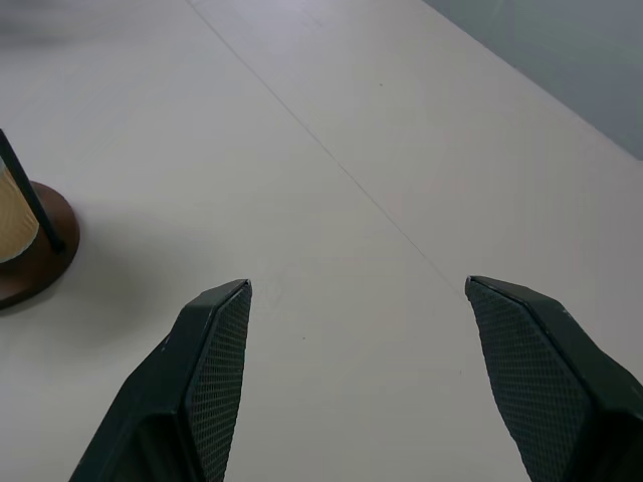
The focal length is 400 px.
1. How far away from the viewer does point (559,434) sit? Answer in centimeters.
The camera is 6.5 cm from point (559,434).
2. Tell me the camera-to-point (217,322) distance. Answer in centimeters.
I'd say 7.5 cm.
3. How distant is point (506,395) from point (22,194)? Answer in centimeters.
Straight line: 26.0 cm.
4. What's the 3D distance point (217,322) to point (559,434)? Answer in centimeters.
They're about 6.2 cm apart.
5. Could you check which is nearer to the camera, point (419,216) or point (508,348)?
Point (508,348) is closer.
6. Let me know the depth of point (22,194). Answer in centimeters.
It's roughly 22.5 cm from the lens.
